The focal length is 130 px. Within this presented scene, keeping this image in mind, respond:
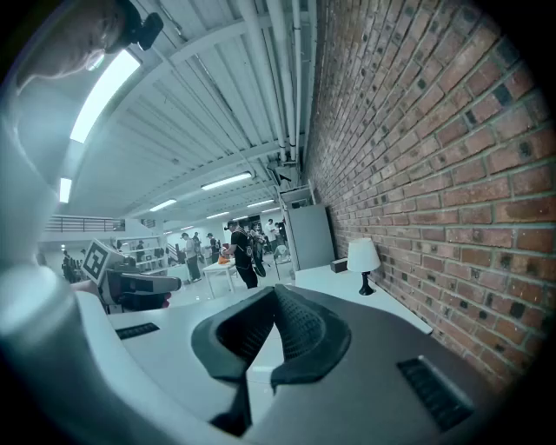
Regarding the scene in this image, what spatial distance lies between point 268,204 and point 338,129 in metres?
3.16

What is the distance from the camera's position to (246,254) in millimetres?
2280

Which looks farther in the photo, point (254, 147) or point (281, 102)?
point (254, 147)

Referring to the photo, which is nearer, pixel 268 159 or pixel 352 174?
pixel 352 174

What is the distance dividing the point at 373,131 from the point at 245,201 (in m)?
3.74

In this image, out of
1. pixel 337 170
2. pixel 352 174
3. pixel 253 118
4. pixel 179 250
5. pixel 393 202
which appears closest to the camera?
pixel 393 202

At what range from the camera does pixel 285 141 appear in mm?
1881

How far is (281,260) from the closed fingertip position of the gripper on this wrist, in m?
3.50

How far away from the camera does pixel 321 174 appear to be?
1.70 metres

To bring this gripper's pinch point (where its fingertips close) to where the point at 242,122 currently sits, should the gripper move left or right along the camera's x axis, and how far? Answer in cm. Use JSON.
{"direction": "left", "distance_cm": 51.9}

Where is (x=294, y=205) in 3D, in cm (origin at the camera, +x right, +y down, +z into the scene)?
(25.3, -22.5, 184.4)

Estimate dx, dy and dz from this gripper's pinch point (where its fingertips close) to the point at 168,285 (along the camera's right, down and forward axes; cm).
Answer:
(-17.9, 5.7, 6.9)

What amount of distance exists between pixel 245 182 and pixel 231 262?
2.28 m

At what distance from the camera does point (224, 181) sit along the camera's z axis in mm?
2663

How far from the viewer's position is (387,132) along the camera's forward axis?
412 mm

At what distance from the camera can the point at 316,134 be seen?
1.39m

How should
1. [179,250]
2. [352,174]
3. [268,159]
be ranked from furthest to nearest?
[179,250]
[268,159]
[352,174]

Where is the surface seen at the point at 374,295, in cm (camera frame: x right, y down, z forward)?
(62.3, 47.0, 66.2)

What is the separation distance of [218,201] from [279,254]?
97.04 inches

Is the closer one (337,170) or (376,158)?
(376,158)

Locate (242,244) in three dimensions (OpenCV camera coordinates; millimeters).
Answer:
(-615, 417, 2298)

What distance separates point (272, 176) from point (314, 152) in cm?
170.7

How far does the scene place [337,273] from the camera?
1168mm

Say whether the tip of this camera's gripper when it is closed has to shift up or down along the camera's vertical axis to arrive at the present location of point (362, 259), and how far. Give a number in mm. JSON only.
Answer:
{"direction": "down", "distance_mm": 172}

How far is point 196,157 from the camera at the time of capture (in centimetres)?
217.8

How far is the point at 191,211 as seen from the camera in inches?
154.39

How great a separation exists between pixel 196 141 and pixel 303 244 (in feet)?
7.67
